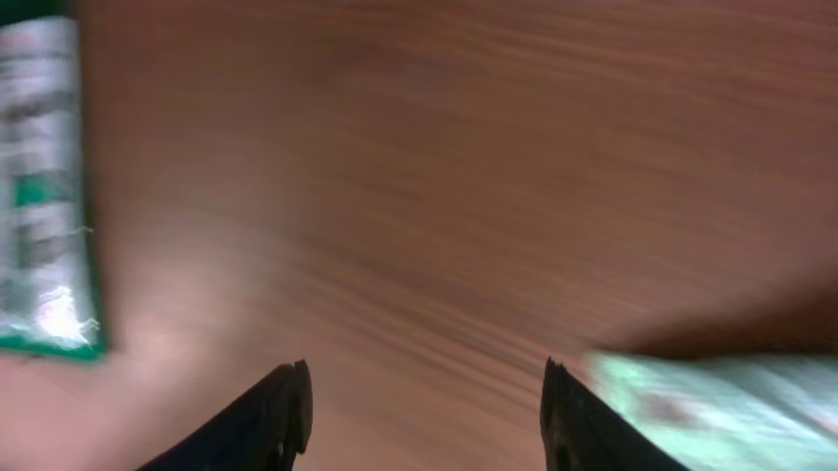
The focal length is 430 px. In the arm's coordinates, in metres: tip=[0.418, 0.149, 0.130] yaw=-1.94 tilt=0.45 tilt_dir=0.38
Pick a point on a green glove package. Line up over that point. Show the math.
Green glove package: pixel (47, 287)
Going straight down, the gripper lands at: (498, 276)
Error right in the picture: about -0.344 m
Error up in the picture: about -0.031 m
Picture right, in the arm's axes = (cos(yaw), sin(yaw)) = (cos(-1.94), sin(-1.94)) = (-0.361, -0.933)
Picture up, in the arm's axes = (-sin(yaw), cos(yaw)) = (0.933, -0.361)
Move = error right * picture right + error up * picture up = -0.344 * (-0.361, -0.933) + (-0.031) * (0.933, -0.361) = (0.095, 0.332) m
New position = tip + move = (0.418, 0.149) + (0.095, 0.332) = (0.513, 0.481) m
Distance to move = sqrt(0.095^2 + 0.332^2) = 0.345 m
Lined up to begin with (within 0.02 m)? 0.345 >= 0.02, so no
